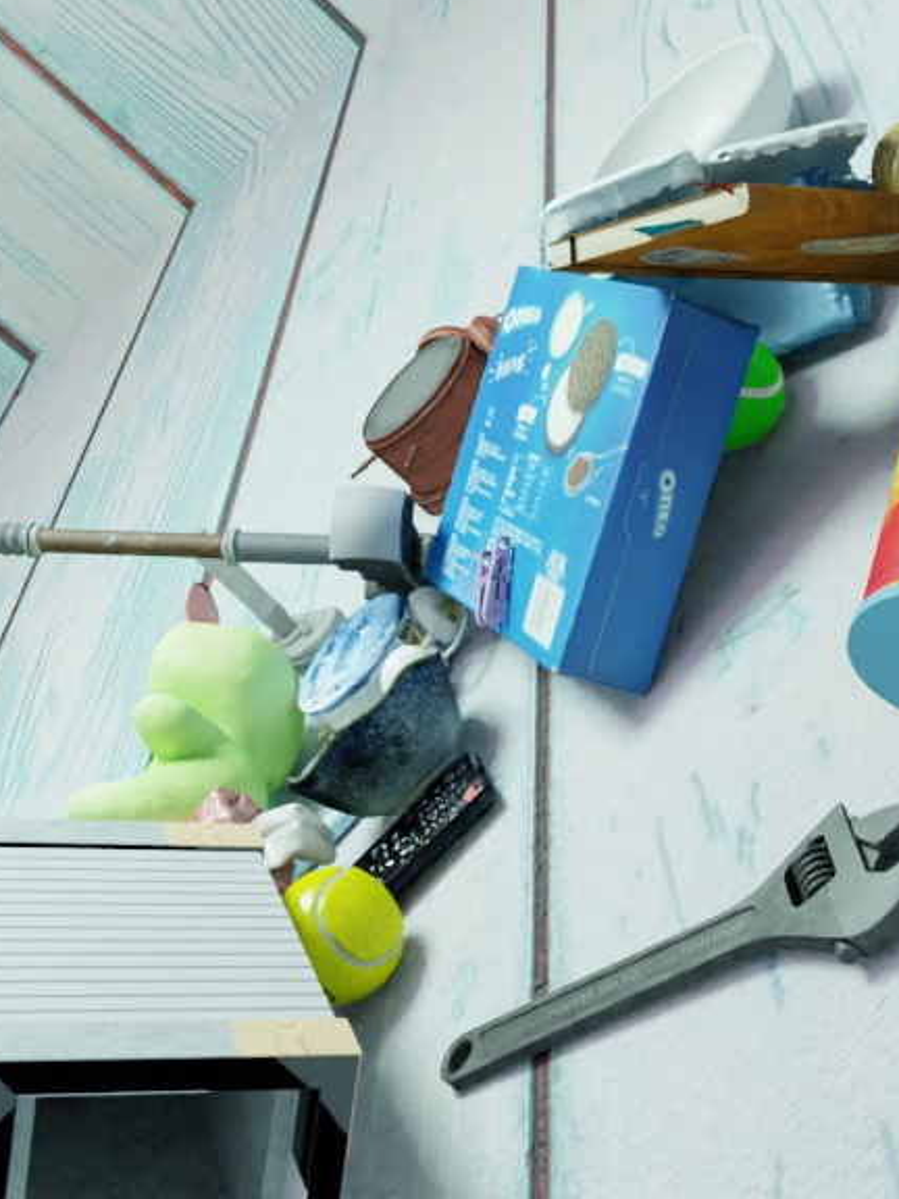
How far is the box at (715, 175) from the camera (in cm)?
111.1
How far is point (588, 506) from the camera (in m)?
1.00
